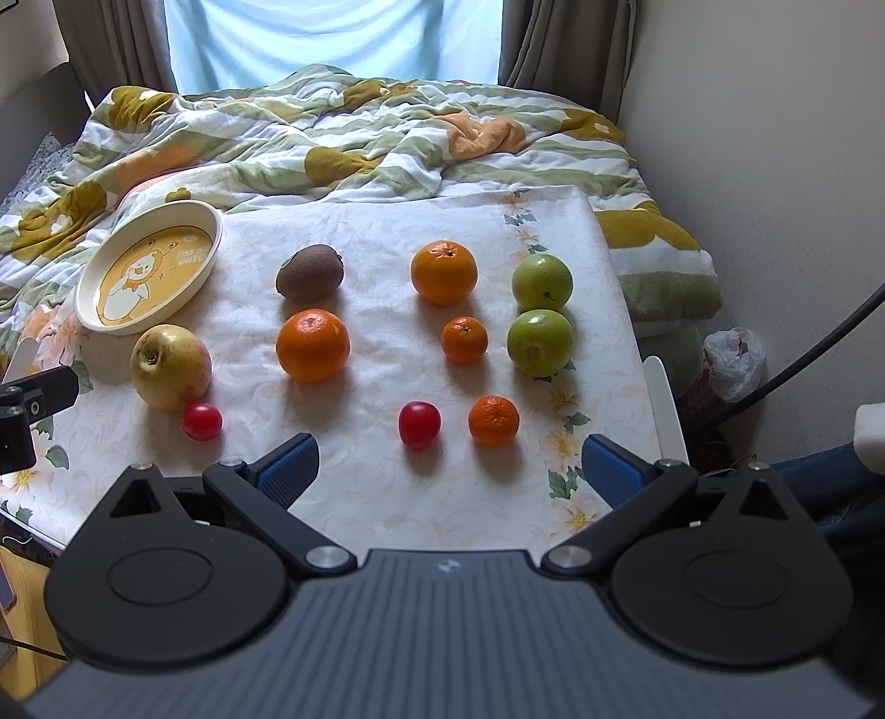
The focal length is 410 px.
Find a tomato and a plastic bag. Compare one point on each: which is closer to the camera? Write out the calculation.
Tomato: pixel (419, 418), depth ~ 27.5 cm
Plastic bag: pixel (733, 353), depth ~ 66.6 cm
Compare the depths: 27.5 < 66.6
Closer: tomato
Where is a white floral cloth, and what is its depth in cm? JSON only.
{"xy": [456, 495], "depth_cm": 26.6}
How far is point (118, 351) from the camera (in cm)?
31.3
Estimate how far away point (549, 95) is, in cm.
115.4
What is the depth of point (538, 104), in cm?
105.6
